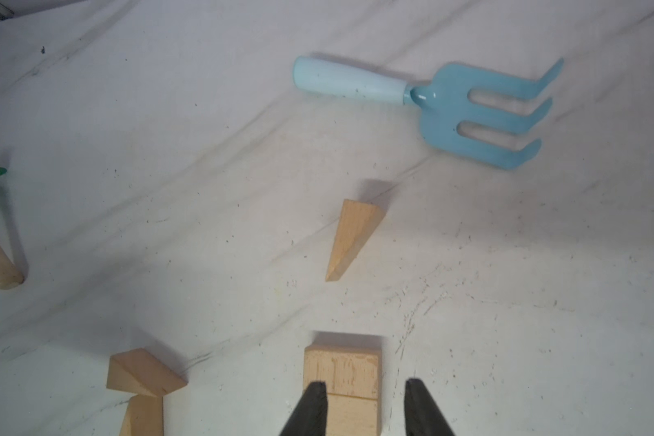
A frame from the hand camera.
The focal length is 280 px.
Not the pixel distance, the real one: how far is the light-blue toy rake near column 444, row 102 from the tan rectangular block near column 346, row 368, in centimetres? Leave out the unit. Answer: 21.3
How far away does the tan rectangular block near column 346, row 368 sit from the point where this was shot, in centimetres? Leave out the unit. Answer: 21.2
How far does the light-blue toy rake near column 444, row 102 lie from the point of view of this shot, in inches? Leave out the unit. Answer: 8.9
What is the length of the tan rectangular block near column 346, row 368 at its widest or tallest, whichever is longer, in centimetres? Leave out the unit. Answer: 6.2
